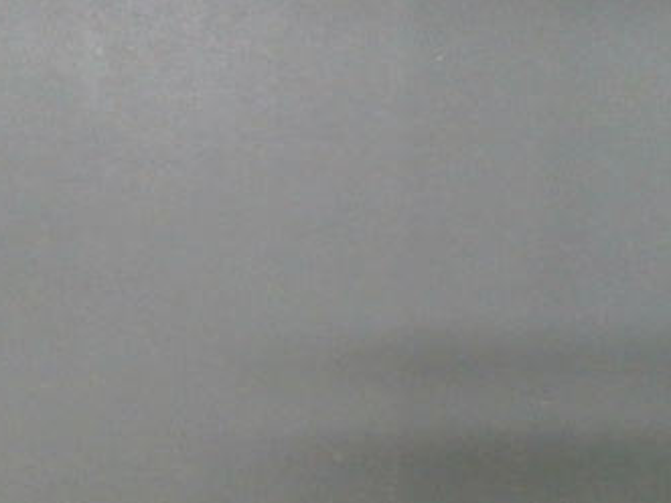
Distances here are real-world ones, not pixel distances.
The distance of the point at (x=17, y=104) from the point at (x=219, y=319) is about 20 cm.
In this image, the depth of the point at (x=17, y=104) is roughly 54 cm.
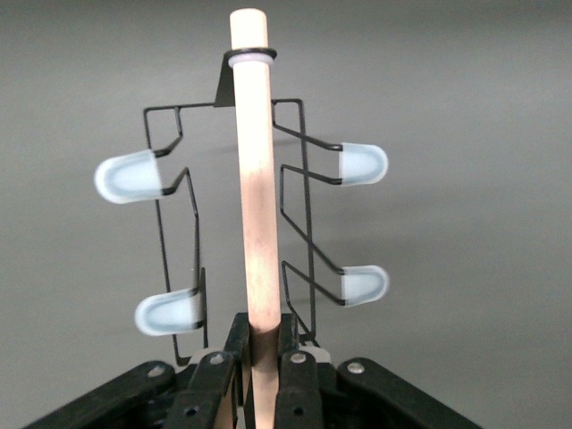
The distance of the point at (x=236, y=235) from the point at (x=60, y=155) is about 27 cm.
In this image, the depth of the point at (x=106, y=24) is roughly 46 cm.
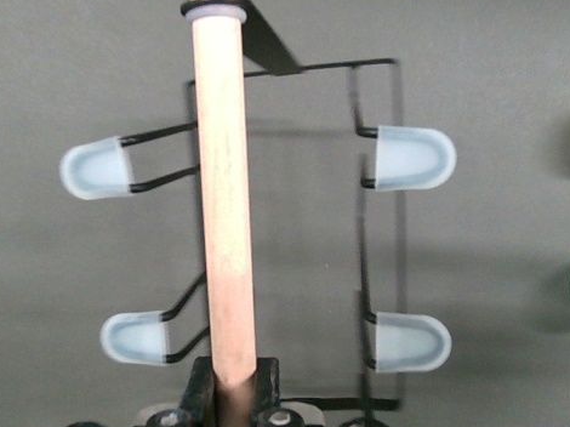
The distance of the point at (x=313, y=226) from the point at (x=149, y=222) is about 14 cm.
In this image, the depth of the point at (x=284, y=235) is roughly 41 cm.
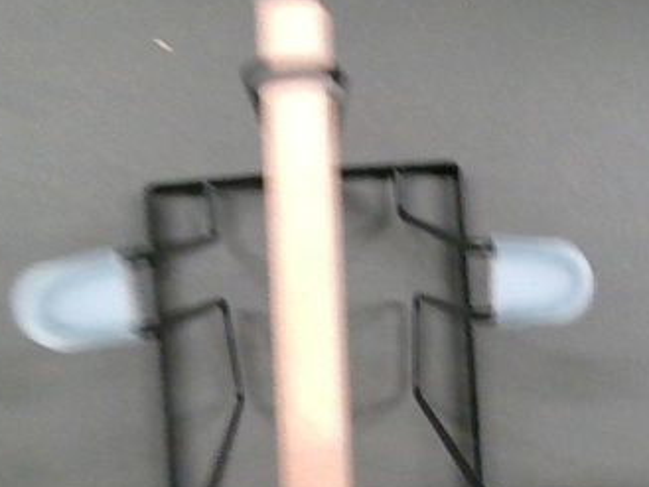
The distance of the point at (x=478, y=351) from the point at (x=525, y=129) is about 10 cm.
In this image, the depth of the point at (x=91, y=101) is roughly 34 cm.
